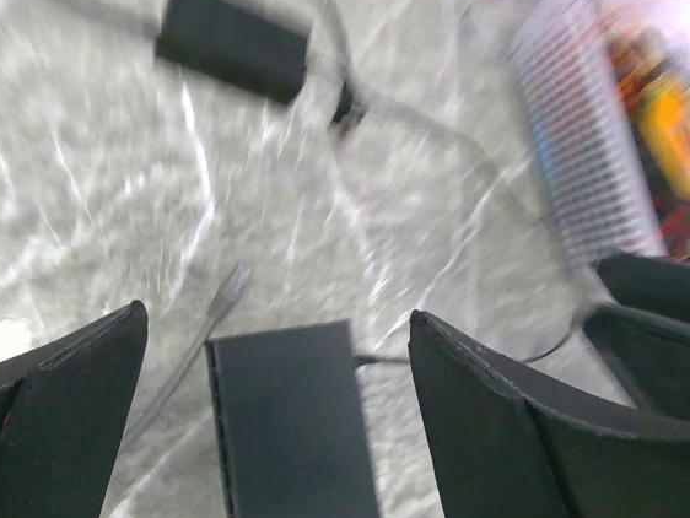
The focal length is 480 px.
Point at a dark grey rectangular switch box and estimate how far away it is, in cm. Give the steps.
Pixel: (290, 425)
Opposite edges: (220, 456), (367, 437)
Span in the image = sqrt((367 - 220)^2 + (456 - 437)^2) = 148 px
Physical span ≈ 10.0 cm
Depth = focal length * physical span / span in the image = 480 * 10.0 / 148 = 32.4 cm
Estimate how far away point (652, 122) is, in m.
0.457
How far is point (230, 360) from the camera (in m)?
0.295
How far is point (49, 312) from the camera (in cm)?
27.7
